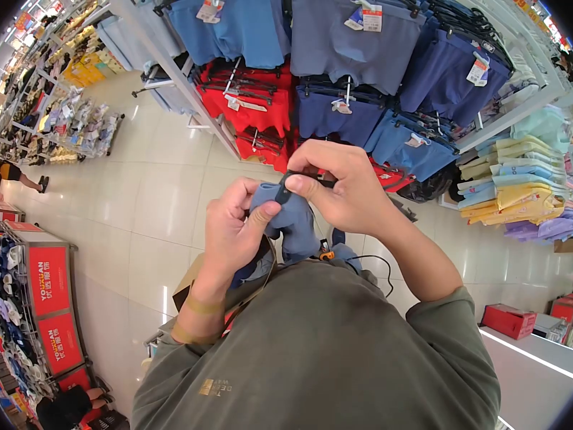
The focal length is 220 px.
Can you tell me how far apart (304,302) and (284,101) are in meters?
0.643

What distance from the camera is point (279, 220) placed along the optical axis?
0.880ft

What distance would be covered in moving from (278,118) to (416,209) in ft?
4.151

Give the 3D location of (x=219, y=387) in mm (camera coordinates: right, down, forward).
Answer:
(-71, 182, 172)

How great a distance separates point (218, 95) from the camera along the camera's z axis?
693 mm

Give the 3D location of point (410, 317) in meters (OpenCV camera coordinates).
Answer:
(0.190, 0.155, 0.270)

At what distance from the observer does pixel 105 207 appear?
63.45 inches

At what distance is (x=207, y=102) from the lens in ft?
2.477

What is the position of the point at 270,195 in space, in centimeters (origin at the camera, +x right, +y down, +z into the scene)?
(-1.8, -2.1, 23.9)

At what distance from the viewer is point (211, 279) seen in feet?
0.823

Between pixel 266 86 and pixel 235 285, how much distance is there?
0.655 metres

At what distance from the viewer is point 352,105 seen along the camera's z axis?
68.4 centimetres

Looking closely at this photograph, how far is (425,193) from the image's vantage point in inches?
51.74

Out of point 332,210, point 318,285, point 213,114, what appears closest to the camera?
point 332,210

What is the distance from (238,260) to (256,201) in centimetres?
7.0

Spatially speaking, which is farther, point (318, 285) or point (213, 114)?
point (213, 114)

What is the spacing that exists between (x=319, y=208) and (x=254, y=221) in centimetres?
7.6

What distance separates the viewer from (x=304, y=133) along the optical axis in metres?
0.944

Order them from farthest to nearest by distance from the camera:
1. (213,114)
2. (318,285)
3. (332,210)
1. (213,114)
2. (318,285)
3. (332,210)

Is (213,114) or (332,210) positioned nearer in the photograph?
(332,210)

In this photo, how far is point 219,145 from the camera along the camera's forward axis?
1522 mm

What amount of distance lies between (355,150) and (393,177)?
40.64 inches
